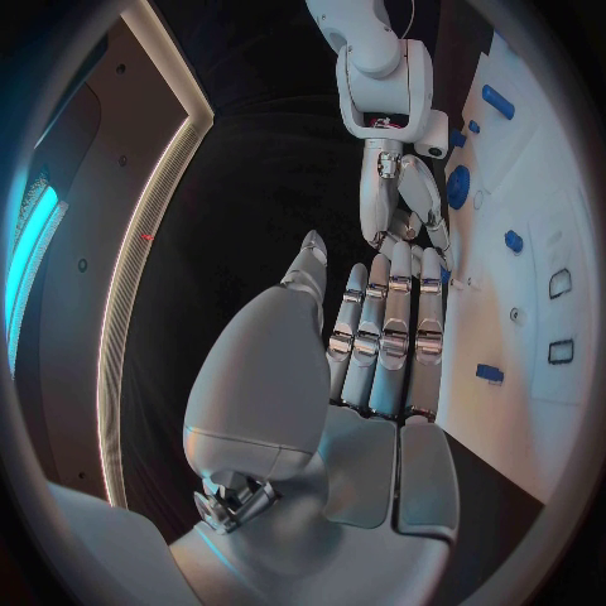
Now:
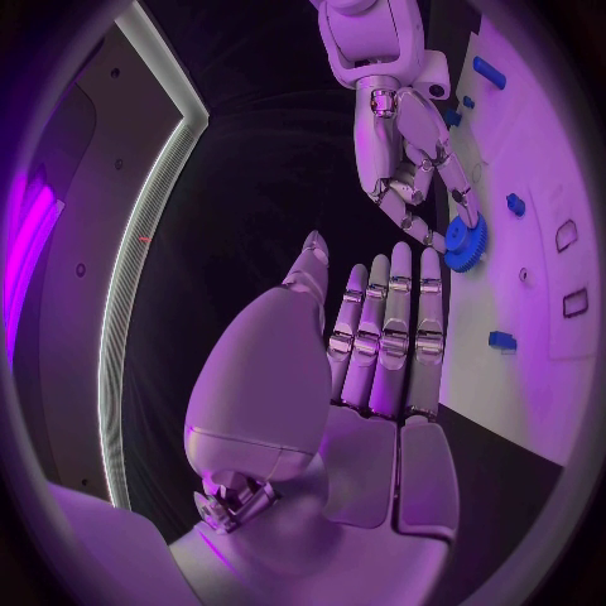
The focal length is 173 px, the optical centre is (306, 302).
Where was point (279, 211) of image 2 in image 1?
[281, 216]
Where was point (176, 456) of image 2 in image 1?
[175, 455]
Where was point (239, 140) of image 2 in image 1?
[243, 142]
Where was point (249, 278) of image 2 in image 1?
[250, 282]
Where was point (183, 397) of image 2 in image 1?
[183, 395]
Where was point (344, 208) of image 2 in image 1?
[345, 217]
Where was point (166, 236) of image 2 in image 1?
[168, 235]
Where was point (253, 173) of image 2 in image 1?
[256, 177]
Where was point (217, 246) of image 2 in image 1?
[219, 249]
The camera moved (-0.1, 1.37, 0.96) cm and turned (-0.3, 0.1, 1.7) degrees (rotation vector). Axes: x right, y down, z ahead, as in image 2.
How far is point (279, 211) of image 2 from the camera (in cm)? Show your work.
In image 1: (281, 216)
Lens distortion: too large to triangulate
Depth: about 60.7 cm
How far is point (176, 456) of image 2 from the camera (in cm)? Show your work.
In image 1: (175, 455)
Lens distortion: too large to triangulate
Depth: about 52.4 cm
